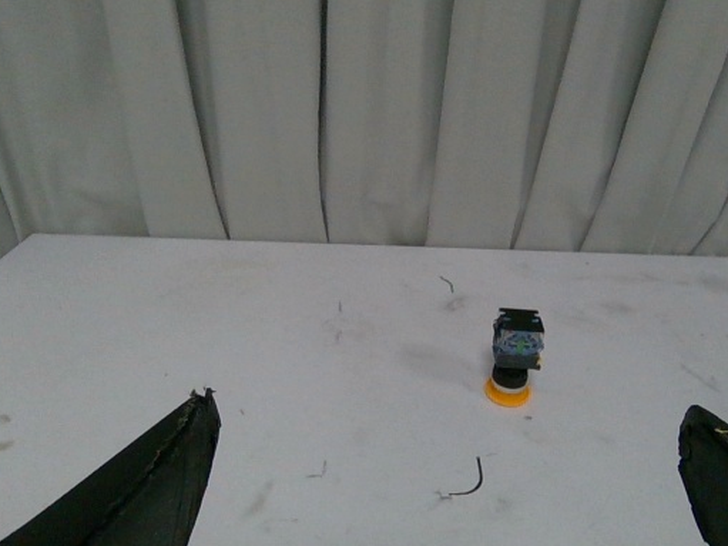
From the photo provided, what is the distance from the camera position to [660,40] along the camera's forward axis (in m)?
0.53

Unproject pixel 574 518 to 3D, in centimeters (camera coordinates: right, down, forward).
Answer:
(14.3, 16.6, 37.5)

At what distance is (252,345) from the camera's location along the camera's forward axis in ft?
1.78

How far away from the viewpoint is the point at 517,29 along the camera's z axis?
54.2 centimetres

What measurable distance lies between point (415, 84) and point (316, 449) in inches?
14.78

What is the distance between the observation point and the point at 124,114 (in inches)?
23.84

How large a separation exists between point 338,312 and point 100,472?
1.667ft

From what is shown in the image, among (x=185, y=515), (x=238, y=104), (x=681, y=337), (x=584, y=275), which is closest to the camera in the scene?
(x=185, y=515)

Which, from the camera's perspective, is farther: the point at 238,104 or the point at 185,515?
the point at 238,104

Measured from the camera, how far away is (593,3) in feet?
1.72

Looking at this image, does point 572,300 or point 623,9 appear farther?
point 572,300

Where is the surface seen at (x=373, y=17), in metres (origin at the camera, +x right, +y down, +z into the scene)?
(0.010, -0.247, 0.551)

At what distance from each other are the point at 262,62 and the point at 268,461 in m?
0.38

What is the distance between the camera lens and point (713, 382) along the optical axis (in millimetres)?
495

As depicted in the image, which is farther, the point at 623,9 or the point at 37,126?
the point at 37,126

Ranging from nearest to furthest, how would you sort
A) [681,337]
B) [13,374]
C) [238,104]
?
[13,374] < [681,337] < [238,104]

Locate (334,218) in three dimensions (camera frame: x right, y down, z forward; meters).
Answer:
(-0.035, -0.065, 0.691)

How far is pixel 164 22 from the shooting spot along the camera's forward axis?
0.56 m

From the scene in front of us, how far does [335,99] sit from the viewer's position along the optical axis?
23.52 inches

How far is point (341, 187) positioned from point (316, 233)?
72 mm

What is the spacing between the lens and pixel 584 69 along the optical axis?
558mm

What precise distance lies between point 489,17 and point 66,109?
0.46 meters

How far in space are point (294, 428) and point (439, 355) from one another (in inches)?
6.09
